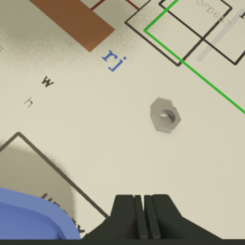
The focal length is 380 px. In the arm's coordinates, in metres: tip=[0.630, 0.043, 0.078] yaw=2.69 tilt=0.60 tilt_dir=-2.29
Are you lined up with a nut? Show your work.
Nut: at (170, 113)
Going straight down, the gripper lands at: (91, 237)
Gap right in the image ≈ 0.061 m
Gap up in the image ≈ 0.091 m
Image right, in the arm's axes = (cos(yaw), sin(yaw)) = (cos(2.69), sin(2.69)) = (-0.900, 0.436)
Image up, in the arm's axes = (-sin(yaw), cos(yaw)) = (-0.436, -0.900)
Move = gap right × image right + gap up × image up = 0.061 × (-0.900, 0.436) + 0.091 × (-0.436, -0.900) = (-0.095, -0.055) m
New position = tip + move = (0.630, 0.043) + (-0.095, -0.055) = (0.535, -0.012) m
Distance to move = √((-0.095)² + (-0.055)²) = 0.110 m
Lined up (within 0.02 m)? 0.110 ≥ 0.02, so no
